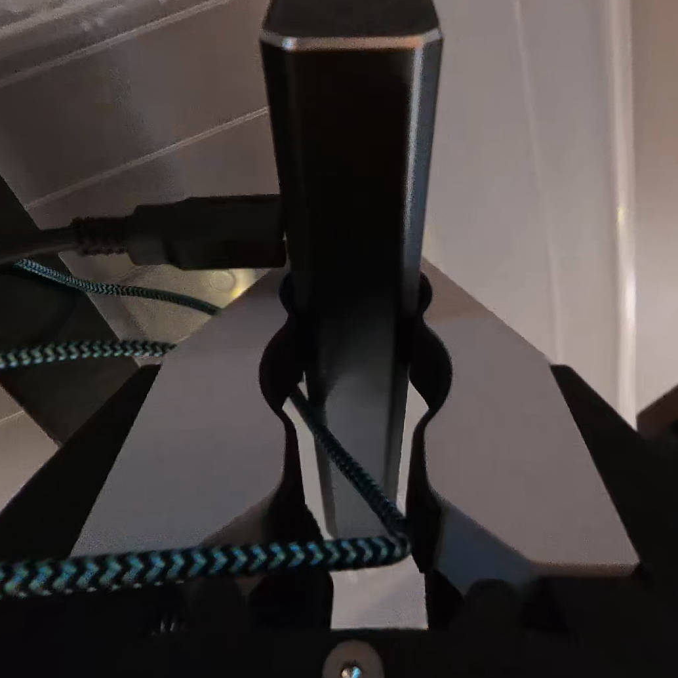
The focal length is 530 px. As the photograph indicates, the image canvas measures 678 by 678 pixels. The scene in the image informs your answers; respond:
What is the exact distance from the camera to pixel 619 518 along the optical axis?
69 millimetres

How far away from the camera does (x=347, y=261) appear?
9.2 cm

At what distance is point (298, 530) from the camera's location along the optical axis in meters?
0.080

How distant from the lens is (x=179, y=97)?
171 mm

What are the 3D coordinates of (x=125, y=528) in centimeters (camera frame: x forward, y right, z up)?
(7.1, -2.7, -2.4)

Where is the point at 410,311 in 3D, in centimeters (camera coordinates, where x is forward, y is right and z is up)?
(10.3, 1.4, 0.6)

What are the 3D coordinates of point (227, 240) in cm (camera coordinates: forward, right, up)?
(11.9, -2.5, 2.3)

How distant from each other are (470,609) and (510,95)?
197 mm

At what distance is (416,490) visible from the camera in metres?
0.077

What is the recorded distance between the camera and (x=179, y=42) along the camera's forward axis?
0.163 metres

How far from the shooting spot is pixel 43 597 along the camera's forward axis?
64 millimetres

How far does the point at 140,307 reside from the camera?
20.4 centimetres

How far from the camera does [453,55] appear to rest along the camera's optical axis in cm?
18.7
